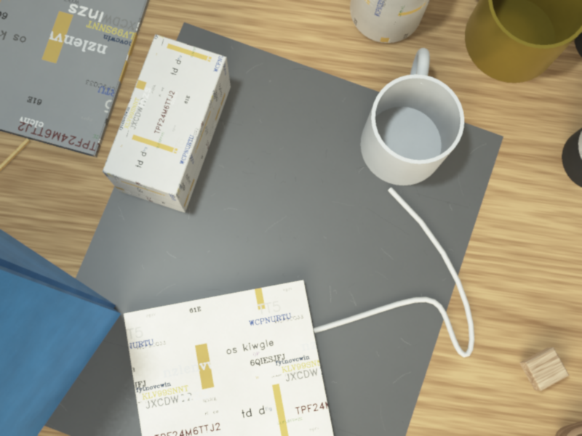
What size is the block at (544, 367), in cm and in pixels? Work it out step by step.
Physical span ≈ 3.1 cm
Opposite edges: (528, 377), (560, 360)
Span in the image = √((560 - 528)² + (377 - 360)²) = 36 px
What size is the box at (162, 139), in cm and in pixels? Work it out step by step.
Physical span ≈ 13.8 cm
Opposite edges: (141, 198), (196, 47)
Span in the image = √((196 - 141)² + (198 - 47)²) = 161 px
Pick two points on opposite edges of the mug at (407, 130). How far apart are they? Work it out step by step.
Physical span ≈ 10.2 cm
Opposite edges: (371, 170), (448, 87)
Span in the image = √((448 - 371)² + (170 - 87)²) = 113 px
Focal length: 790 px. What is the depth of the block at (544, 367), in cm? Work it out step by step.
Depth = focal length · physical span / span in the image = 790 · 3.1 / 36 = 68.0 cm
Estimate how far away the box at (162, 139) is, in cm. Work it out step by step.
Depth = focal length · physical span / span in the image = 790 · 13.8 / 161 = 67.7 cm
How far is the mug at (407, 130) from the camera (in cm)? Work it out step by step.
Depth = focal length · physical span / span in the image = 790 · 10.2 / 113 = 71.3 cm
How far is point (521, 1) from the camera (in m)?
0.745
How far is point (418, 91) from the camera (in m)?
0.680
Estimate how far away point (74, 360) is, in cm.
62.5
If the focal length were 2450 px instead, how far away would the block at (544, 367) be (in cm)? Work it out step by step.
Depth = focal length · physical span / span in the image = 2450 · 3.1 / 36 = 211.0 cm
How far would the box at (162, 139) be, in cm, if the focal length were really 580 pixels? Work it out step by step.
Depth = focal length · physical span / span in the image = 580 · 13.8 / 161 = 49.7 cm
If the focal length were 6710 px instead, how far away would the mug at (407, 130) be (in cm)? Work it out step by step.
Depth = focal length · physical span / span in the image = 6710 · 10.2 / 113 = 605.7 cm
